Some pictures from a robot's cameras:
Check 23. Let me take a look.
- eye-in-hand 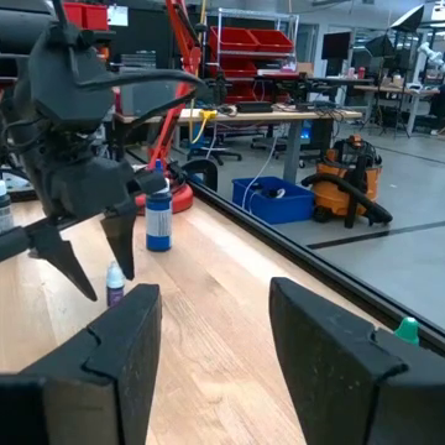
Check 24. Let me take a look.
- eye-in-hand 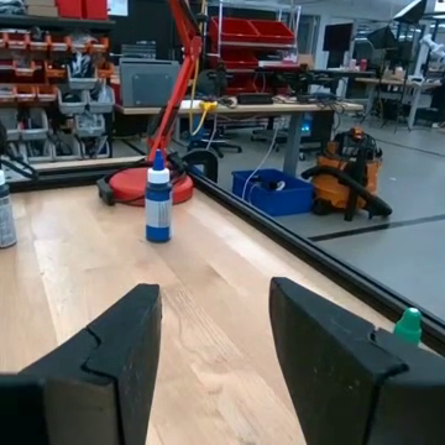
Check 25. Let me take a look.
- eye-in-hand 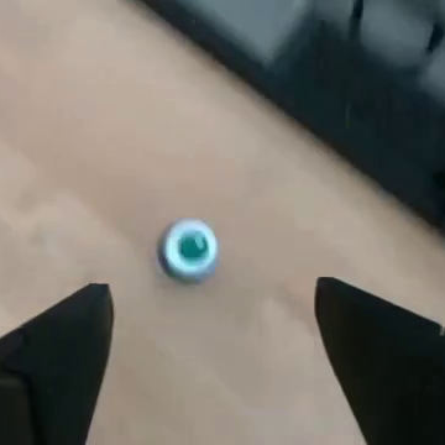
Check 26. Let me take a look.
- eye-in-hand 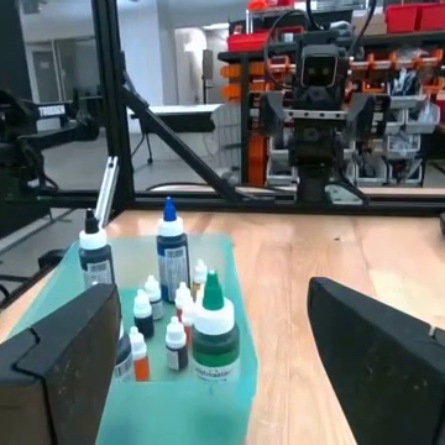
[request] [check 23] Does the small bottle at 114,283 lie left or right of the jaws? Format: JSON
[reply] {"result": "left"}
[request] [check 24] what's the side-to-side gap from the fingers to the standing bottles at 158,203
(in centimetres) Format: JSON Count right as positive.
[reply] {"right_cm": -3.5}
